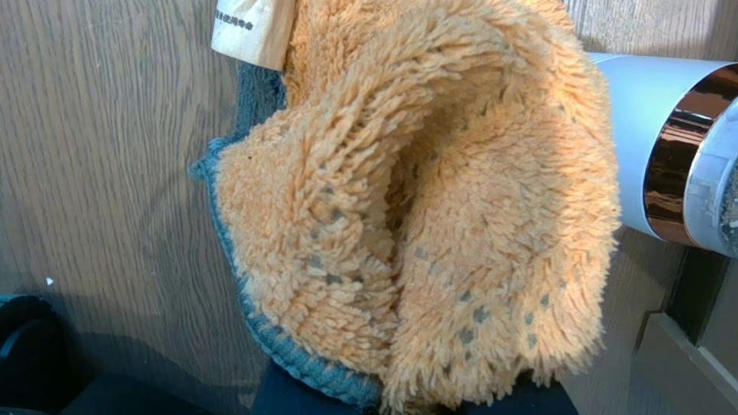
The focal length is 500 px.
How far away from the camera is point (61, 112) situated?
1.294 feet

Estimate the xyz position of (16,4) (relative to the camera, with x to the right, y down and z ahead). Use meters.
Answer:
(-0.263, -0.152, 0.364)

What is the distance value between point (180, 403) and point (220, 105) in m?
0.319

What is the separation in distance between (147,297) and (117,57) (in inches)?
8.62

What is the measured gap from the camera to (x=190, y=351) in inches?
19.08

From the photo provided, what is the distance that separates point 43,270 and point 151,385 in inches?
6.23

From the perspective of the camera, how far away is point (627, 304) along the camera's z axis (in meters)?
0.466

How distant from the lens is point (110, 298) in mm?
462

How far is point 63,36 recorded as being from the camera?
1.221ft

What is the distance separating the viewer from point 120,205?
42.5 centimetres

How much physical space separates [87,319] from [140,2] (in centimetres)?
30.4

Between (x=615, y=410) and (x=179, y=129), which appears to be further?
(x=615, y=410)

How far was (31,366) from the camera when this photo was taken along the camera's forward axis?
42.2 centimetres

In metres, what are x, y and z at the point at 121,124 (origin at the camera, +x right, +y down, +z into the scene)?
(-0.202, -0.068, 0.398)

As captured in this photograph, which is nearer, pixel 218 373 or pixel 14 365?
pixel 14 365

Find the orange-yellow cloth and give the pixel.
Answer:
[425, 208]

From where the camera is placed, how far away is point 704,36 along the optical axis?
36.9 cm
